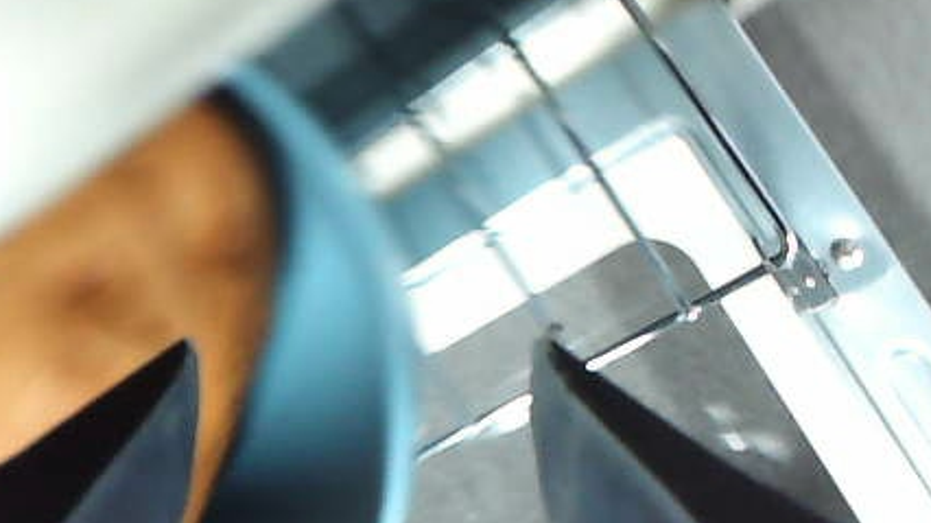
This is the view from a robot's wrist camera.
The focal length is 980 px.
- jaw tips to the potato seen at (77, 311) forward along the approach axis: 4.0 cm.
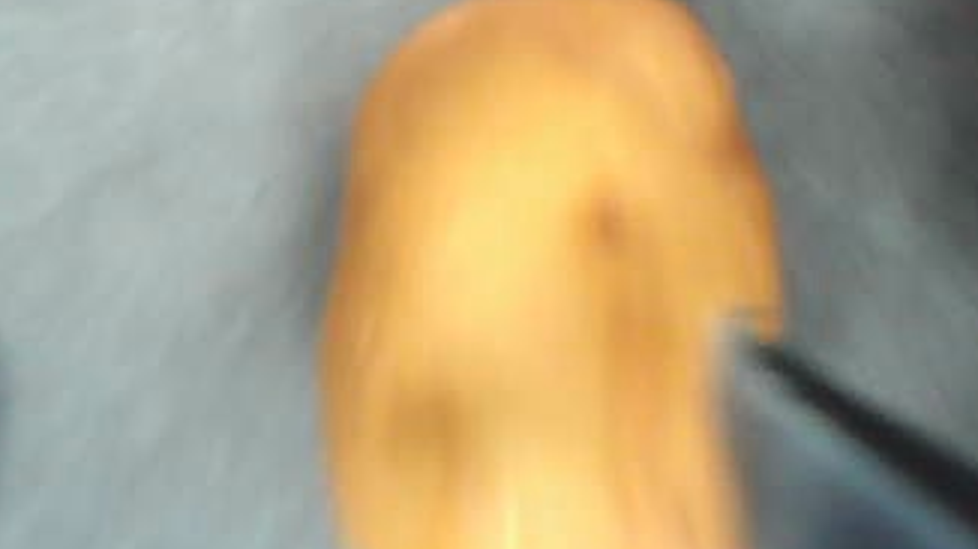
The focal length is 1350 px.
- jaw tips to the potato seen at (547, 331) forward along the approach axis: 1.6 cm.
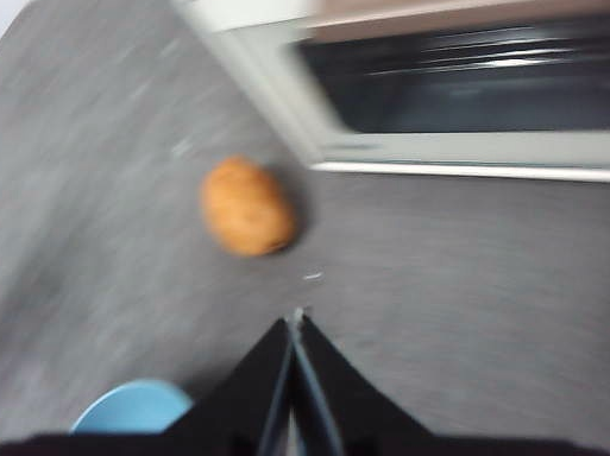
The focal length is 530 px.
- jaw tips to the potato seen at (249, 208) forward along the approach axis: 26.4 cm.
